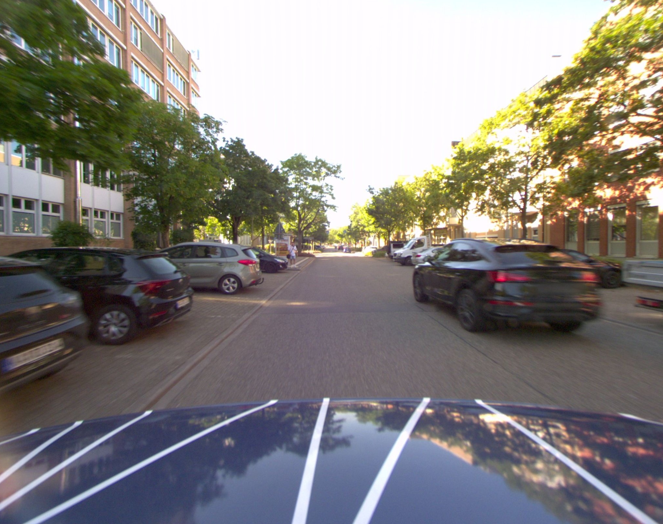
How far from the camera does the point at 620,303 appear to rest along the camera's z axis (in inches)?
141

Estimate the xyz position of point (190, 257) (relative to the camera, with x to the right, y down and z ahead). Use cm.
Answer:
(-430, -14, 895)

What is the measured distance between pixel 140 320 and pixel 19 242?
18487mm

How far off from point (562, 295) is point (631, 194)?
2153 centimetres

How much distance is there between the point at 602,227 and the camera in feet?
65.5

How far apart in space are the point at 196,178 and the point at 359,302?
10.0 meters

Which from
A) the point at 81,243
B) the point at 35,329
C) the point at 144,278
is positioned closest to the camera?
the point at 35,329

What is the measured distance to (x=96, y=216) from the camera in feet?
79.2

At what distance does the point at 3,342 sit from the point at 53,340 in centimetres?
50

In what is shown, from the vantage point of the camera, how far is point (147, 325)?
14.2 feet

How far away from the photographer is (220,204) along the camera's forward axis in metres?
28.3

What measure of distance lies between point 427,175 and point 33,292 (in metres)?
41.6

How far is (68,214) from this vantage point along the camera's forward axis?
18.7 meters

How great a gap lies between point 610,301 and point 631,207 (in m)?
20.9

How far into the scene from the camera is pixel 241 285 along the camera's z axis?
32.0 ft

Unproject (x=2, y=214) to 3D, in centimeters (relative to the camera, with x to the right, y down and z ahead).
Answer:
(-1748, -252, 1532)

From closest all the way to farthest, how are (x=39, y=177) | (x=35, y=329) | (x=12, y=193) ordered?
(x=35, y=329) → (x=12, y=193) → (x=39, y=177)

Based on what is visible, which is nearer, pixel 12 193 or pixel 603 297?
pixel 603 297

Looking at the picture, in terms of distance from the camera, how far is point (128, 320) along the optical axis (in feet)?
14.0

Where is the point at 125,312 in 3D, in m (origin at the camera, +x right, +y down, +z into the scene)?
(-3.00, 0.73, 4.29)

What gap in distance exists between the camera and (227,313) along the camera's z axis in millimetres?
7332

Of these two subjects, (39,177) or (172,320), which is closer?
(172,320)

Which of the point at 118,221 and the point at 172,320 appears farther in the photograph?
the point at 118,221
